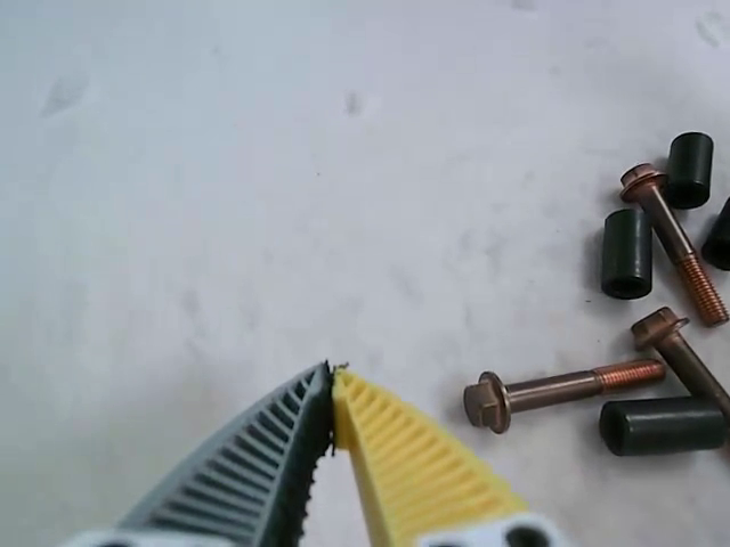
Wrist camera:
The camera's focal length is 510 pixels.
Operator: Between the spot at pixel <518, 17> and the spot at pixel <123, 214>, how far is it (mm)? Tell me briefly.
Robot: Close to 259 millimetres.
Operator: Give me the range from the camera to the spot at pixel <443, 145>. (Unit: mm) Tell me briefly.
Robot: About 264 millimetres.
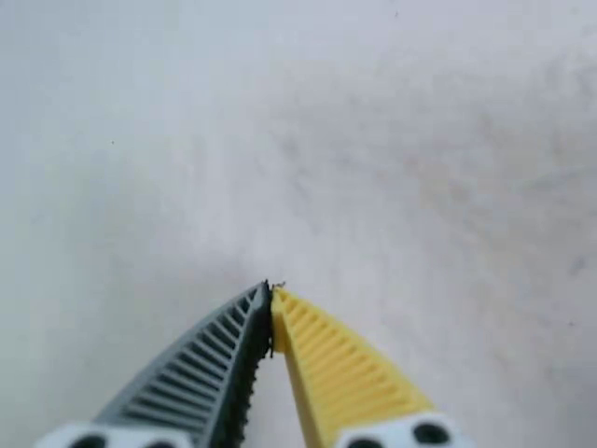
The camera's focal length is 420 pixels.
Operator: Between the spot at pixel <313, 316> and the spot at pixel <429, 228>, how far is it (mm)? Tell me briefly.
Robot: Close to 71 millimetres.
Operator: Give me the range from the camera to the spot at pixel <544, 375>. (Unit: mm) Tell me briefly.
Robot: About 139 millimetres.
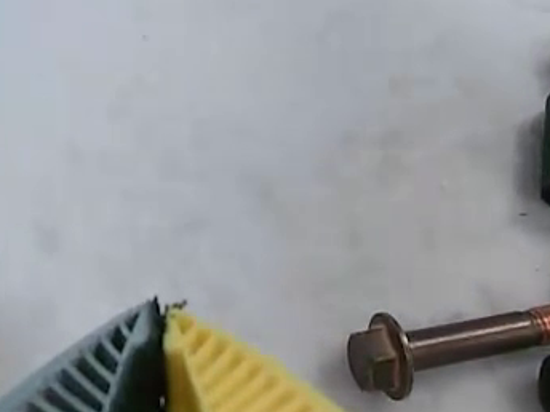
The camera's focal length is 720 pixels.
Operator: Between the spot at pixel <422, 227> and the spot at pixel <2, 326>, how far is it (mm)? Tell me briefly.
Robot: Close to 123 millimetres.
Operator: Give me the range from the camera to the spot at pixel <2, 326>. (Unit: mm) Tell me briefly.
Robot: About 201 millimetres.
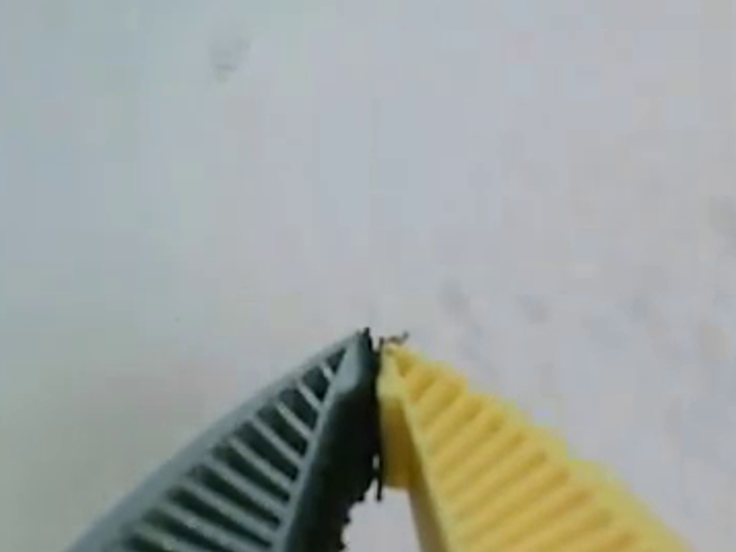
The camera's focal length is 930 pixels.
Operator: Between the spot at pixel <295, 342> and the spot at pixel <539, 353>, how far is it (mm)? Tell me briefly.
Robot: Close to 81 millimetres.
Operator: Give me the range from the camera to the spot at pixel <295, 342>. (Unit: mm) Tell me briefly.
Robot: About 305 millimetres.
